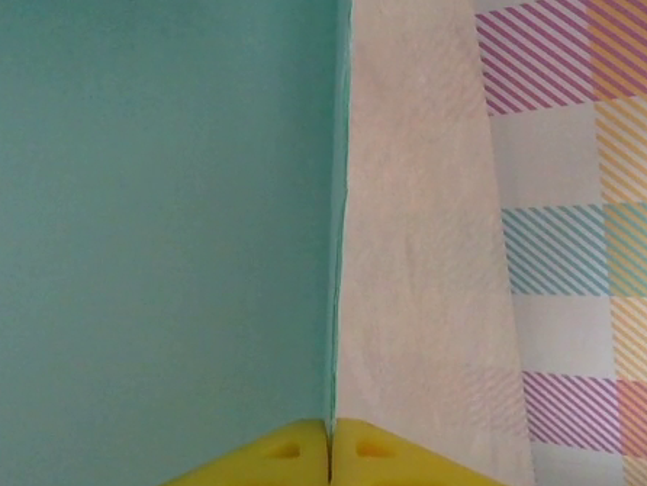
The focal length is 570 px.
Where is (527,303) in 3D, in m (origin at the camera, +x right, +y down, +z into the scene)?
(0.199, 0.059, 0.558)

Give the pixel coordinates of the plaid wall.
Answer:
[631, 177]

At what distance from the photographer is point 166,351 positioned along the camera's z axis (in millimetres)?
162

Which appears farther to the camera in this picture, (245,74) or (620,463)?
(620,463)

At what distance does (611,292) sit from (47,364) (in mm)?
486

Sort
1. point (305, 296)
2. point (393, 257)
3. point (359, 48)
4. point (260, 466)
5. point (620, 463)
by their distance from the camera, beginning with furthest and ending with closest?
point (620, 463), point (393, 257), point (359, 48), point (305, 296), point (260, 466)

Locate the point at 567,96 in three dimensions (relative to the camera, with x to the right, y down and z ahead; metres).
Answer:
(0.203, -0.122, 0.472)

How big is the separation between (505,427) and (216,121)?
449 millimetres

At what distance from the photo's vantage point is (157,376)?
0.528 ft

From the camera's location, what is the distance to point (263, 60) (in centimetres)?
16.5

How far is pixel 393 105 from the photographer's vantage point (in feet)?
1.112

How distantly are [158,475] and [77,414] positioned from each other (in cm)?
3.2

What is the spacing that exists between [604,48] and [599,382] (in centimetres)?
31.0

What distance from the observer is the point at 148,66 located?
164 millimetres

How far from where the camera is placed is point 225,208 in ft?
0.538

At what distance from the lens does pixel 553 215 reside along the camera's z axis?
0.514 metres

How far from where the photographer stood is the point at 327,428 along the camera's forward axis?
0.086m

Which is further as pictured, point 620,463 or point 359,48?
point 620,463
